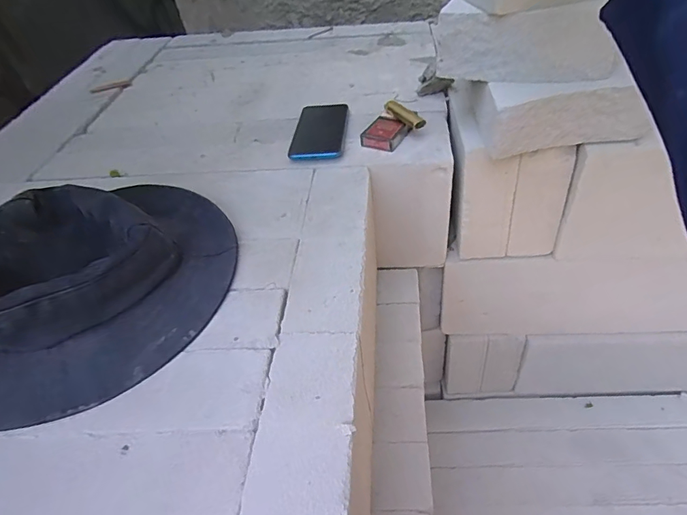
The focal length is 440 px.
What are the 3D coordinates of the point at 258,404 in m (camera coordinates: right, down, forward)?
(-0.067, 0.118, 0.350)

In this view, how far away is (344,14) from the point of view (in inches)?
54.17

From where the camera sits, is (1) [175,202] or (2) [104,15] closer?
(1) [175,202]

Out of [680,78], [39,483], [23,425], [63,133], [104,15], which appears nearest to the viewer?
[680,78]

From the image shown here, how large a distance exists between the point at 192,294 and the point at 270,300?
0.247 ft

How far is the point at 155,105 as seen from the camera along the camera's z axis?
0.809 meters

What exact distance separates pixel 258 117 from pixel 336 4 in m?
0.832

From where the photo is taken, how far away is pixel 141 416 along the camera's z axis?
357 millimetres

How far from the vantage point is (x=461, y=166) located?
599 millimetres

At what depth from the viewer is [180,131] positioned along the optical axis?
0.729 meters

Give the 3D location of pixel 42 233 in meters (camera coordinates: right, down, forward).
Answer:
(-0.282, -0.022, 0.430)

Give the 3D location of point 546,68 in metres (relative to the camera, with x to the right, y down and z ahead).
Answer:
(0.238, -0.221, 0.510)

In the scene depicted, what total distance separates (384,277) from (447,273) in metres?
0.110

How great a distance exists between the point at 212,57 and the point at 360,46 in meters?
0.311

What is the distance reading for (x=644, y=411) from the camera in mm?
858

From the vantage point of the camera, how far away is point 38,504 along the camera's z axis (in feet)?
1.030

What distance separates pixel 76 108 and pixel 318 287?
25.97 inches

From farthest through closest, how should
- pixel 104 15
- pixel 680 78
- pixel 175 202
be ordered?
pixel 104 15
pixel 175 202
pixel 680 78

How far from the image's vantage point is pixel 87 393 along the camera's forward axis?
369mm

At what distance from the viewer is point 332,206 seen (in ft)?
1.762

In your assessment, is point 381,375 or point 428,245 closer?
point 381,375

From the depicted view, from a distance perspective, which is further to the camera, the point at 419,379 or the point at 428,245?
the point at 428,245

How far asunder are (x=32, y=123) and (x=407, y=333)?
28.48 inches
